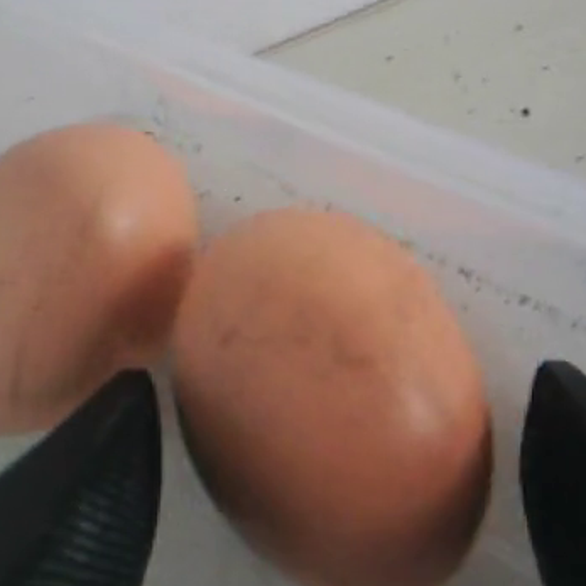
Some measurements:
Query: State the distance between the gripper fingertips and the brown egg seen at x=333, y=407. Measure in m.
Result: 0.022 m in a straight line.
